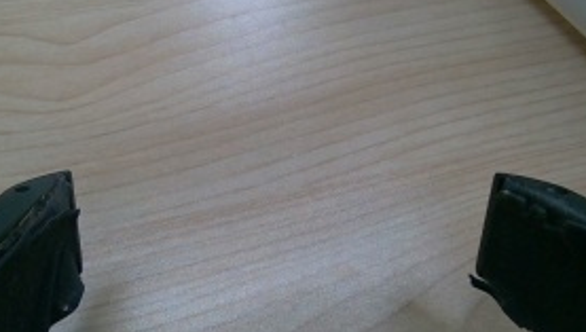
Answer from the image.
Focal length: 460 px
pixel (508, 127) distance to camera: 156mm.
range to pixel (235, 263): 116mm.
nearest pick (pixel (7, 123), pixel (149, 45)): Pixel (7, 123).
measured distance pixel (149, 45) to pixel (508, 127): 122mm.
